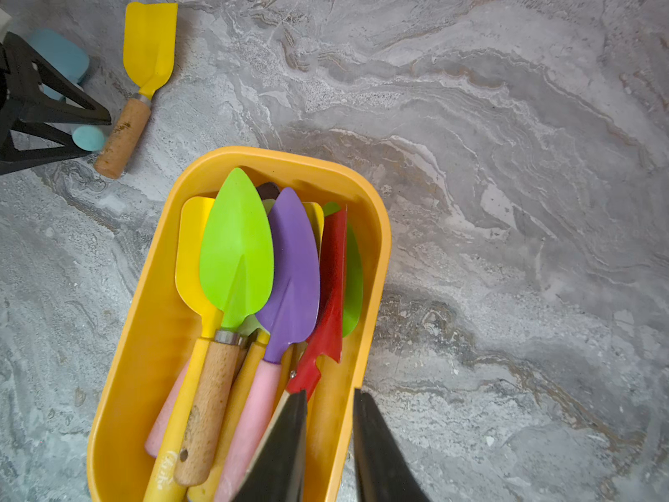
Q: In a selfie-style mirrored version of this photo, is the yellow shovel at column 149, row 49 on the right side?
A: Yes.
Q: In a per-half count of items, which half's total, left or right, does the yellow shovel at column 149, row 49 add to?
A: Left.
